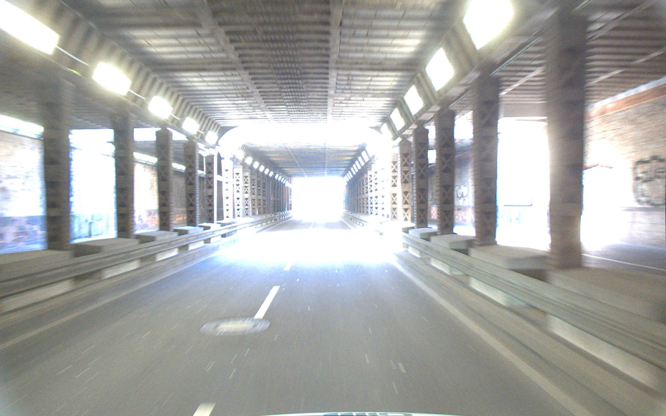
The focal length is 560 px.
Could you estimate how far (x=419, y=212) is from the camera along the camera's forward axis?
56.1 feet

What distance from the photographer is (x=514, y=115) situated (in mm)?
17019

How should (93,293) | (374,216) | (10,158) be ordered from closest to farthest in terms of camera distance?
(93,293) < (10,158) < (374,216)

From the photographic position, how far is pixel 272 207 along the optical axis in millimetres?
50583

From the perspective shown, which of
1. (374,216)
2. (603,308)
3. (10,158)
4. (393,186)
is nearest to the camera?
(603,308)

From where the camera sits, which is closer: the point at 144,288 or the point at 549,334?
the point at 549,334

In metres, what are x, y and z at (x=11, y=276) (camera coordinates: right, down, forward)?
(-4.38, 0.92, 7.49)

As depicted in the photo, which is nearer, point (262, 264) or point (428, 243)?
point (428, 243)

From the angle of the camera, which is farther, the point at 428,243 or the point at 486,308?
the point at 428,243

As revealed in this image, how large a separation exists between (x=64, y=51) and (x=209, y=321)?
5766 millimetres

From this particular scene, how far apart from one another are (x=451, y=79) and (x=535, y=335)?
6.86 m

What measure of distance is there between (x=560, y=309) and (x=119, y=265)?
8.77 meters

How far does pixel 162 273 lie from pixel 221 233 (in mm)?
9574

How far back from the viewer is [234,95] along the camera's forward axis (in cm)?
1712

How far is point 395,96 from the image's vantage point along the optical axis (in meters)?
17.5

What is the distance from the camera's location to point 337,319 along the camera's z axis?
7.67 metres

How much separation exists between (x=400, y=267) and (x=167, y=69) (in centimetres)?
749

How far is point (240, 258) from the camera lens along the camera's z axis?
1739 cm

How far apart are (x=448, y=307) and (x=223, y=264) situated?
8.43 metres

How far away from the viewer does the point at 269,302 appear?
29.7ft

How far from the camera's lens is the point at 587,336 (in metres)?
5.42

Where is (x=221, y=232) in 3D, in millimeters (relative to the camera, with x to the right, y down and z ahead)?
(-4780, 1073, 22850)

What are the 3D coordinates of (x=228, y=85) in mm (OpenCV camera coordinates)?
(-3066, -3176, 15663)
